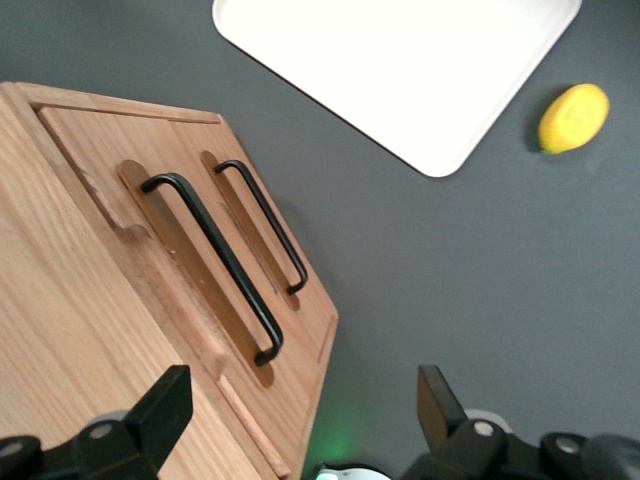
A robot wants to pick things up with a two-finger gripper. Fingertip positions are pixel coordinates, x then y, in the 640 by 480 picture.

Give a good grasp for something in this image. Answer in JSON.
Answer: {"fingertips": [[548, 156], [580, 81]]}

